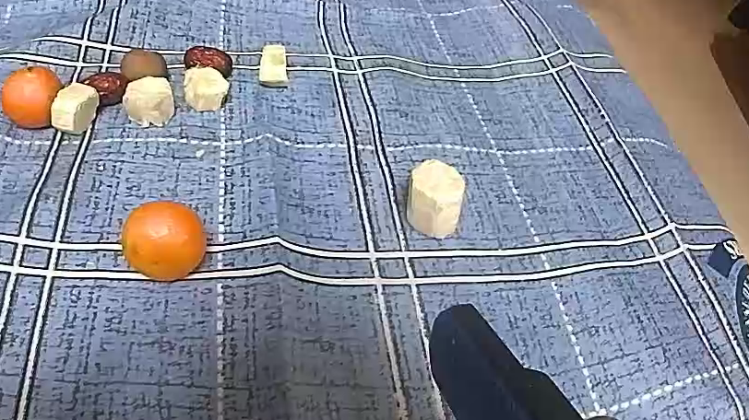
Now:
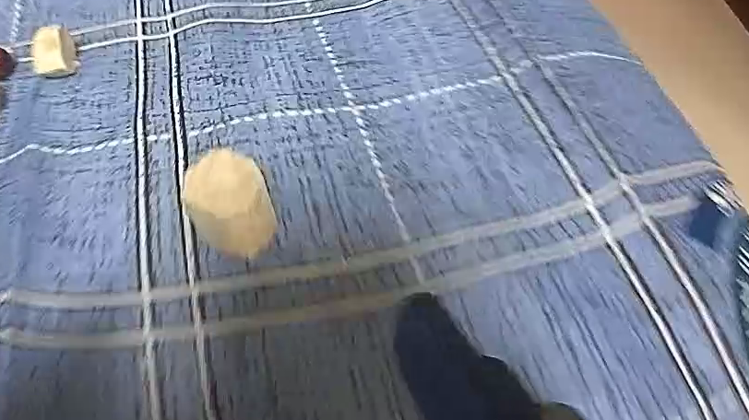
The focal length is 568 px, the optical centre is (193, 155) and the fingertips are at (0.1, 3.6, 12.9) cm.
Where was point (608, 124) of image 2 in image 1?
[662, 189]
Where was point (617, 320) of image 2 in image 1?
[666, 309]
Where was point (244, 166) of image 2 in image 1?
[450, 172]
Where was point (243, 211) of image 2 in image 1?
[452, 202]
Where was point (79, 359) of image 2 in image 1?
[330, 292]
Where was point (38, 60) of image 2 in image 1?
[263, 70]
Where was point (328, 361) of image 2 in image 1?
[495, 312]
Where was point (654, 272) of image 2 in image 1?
[689, 284]
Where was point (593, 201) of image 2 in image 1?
[651, 237]
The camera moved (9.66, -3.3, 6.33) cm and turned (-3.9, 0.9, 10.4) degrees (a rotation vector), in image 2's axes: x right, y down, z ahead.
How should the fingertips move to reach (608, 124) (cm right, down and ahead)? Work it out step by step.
In image 1: (662, 189)
Lens distortion: too large to triangulate
Depth ≈ 18.1 cm
Right of the camera ≈ 16.5 cm
Down from the camera ≈ -1.2 cm
From the fingertips = (right, down, depth) − fingertips = (16.5, -1.2, 18.1) − (0.1, 3.6, 12.9) = (16.4, -4.8, 5.2) cm
Between the fingers? no
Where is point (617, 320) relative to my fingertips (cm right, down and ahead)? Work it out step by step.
In image 1: (666, 309)
Lens distortion: too large to triangulate
Depth ≈ 13.5 cm
Right of the camera ≈ 13.3 cm
Down from the camera ≈ 5.2 cm
From the fingertips = (right, down, depth) − fingertips = (13.3, 5.2, 13.5) − (0.1, 3.6, 12.9) = (13.2, 1.6, 0.6) cm
Between the fingers? no
